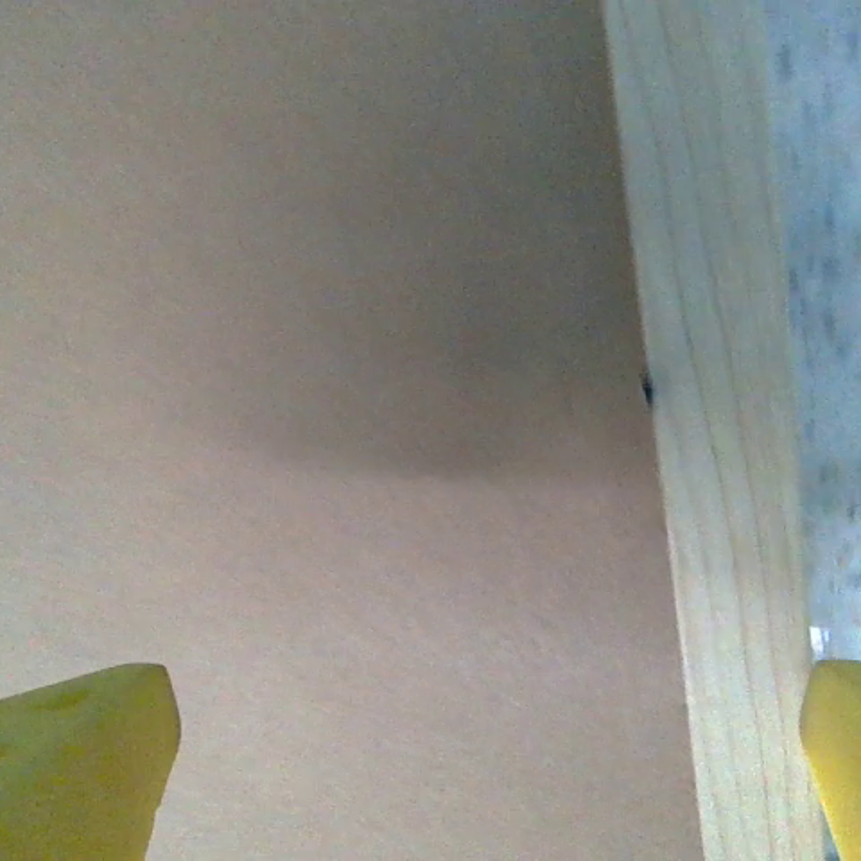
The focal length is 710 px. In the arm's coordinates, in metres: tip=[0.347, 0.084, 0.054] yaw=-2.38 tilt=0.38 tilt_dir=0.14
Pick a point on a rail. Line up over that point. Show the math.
Rail: at (718, 449)
Going straight down, the gripper lands at: (552, 576)
Gap right in the picture ≈ 0.027 m
Gap up in the picture ≈ 0.028 m
Picture right, in the arm's axes = (cos(yaw), sin(yaw)) = (cos(-2.38), sin(-2.38)) = (-0.724, -0.690)
Picture up, in the arm's axes = (-sin(yaw), cos(yaw)) = (0.690, -0.724)
Move = gap right * picture right + gap up * picture up = 0.027 * (-0.724, -0.690) + 0.028 * (0.690, -0.724) = (0.000, -0.039) m
New position = tip + move = (0.347, 0.084) + (0.000, -0.039) = (0.347, 0.045) m
Length of the move = sqrt(0.000^2 + (-0.039)^2) = 0.039 m
Lined up before moving (within 0.02 m)? 0.039 >= 0.02, so no
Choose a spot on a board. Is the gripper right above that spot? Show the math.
Board: at (295, 359)
Going straight down, the gripper lands at: (552, 576)
Gap right in the picture ≈ -0.050 m
Gap up in the picture ≈ 0.039 m
Picture right, in the arm's axes = (cos(yaw), sin(yaw)) = (cos(-2.38), sin(-2.38)) = (-0.724, -0.690)
Picture up, in the arm's axes = (-sin(yaw), cos(yaw)) = (0.690, -0.724)
Move = gap right * picture right + gap up * picture up = -0.050 * (-0.724, -0.690) + 0.039 * (0.690, -0.724) = (0.063, 0.006) m
New position = tip + move = (0.347, 0.084) + (0.063, 0.006) = (0.410, 0.090) m
Length of the move = sqrt(0.063^2 + 0.006^2) = 0.063 m
Lined up (within 0.02 m)? 0.063 >= 0.02, so no
